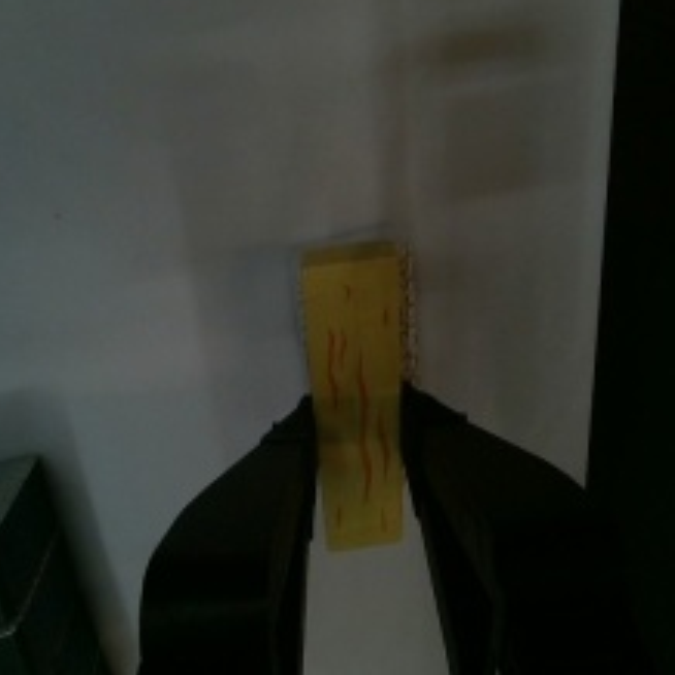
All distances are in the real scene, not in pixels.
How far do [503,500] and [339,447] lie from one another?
0.067 meters

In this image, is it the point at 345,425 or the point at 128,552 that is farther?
the point at 128,552

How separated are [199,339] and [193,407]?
1.9cm

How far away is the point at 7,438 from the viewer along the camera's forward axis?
0.159 m

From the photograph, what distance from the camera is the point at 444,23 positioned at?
0.151m

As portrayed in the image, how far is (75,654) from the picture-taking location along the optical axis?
167 millimetres

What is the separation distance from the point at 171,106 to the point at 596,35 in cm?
14.1

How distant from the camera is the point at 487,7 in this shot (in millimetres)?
152

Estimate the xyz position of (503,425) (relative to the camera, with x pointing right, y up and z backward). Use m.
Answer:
(0.068, -0.027, -0.197)

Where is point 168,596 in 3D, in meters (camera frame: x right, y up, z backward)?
(-0.025, -0.029, -0.071)

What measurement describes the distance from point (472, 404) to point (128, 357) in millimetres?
128

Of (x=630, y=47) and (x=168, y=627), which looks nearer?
(x=168, y=627)

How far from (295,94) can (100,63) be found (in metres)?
0.056

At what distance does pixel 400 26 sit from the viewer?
0.489ft

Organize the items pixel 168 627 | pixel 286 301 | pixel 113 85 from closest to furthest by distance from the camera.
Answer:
pixel 168 627 → pixel 113 85 → pixel 286 301

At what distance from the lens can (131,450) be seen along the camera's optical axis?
0.552 feet

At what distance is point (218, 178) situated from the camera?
0.493ft

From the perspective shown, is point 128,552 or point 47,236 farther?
point 128,552

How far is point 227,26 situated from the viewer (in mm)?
140

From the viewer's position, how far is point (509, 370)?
0.190 m

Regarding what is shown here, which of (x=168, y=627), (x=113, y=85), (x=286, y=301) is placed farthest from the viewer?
(x=286, y=301)

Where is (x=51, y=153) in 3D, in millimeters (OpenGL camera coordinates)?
(-83, 40, -139)
